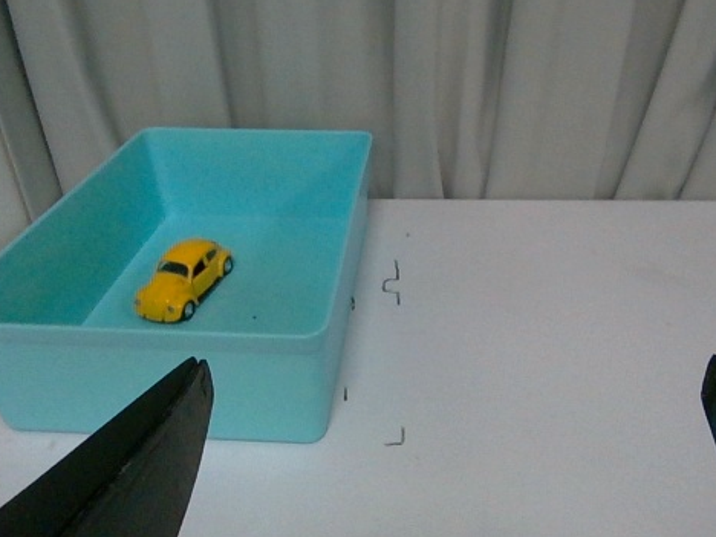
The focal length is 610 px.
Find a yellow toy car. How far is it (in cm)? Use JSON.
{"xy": [195, 265], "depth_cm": 51.0}
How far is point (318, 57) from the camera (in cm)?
58.5
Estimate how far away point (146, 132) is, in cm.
59.3
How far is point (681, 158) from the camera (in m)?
0.633
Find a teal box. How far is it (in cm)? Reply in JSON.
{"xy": [276, 218], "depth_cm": 64.3}
